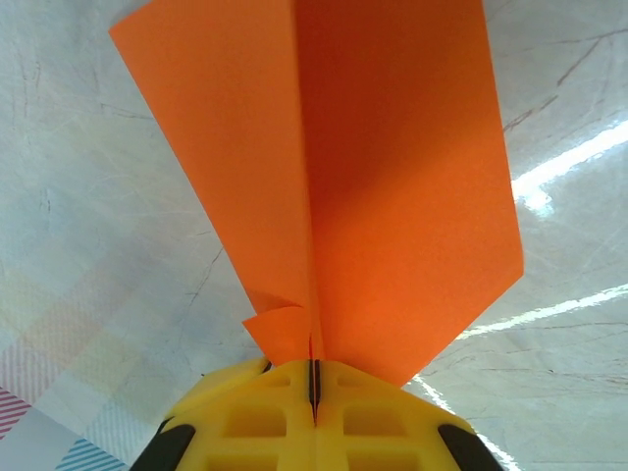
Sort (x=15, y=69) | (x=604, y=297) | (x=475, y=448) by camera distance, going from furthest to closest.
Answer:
(x=15, y=69) > (x=604, y=297) > (x=475, y=448)

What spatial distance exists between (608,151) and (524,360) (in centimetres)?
8.2

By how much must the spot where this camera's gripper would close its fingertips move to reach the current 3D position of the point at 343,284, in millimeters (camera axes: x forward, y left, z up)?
(40, -10, 19)

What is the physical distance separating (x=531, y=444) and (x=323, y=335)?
10.7 centimetres

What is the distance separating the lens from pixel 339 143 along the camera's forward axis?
102 mm

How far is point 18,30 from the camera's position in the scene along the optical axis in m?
0.120

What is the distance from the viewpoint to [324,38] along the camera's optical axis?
88 mm

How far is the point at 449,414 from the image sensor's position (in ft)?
0.215

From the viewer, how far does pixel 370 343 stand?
14.8 cm

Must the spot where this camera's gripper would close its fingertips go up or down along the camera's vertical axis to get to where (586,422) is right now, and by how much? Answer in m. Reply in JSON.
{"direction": "down", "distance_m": 0.036}

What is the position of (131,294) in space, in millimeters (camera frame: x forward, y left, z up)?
(209, 96, -32)

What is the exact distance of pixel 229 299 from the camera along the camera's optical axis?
0.580ft

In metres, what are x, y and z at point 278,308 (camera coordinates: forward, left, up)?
(0.160, 0.013, -0.030)

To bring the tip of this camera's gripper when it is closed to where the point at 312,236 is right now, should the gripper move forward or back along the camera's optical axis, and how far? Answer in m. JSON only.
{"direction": "forward", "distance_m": 0.032}

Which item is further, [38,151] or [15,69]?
[38,151]

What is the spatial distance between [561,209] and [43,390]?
0.541 meters

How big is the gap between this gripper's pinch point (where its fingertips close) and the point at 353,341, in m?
0.058

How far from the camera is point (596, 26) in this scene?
7.1 cm

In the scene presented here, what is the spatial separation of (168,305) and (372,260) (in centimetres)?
12.7

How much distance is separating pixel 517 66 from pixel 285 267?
9.4cm

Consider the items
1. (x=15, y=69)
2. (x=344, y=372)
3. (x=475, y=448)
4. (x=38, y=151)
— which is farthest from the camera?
(x=38, y=151)

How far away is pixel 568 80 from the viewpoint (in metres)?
0.078

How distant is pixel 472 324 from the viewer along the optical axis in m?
0.133

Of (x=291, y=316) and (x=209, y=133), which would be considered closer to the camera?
(x=209, y=133)

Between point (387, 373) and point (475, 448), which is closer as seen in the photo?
point (475, 448)

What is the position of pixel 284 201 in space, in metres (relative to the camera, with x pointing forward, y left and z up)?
(0.122, 0.008, 0.011)
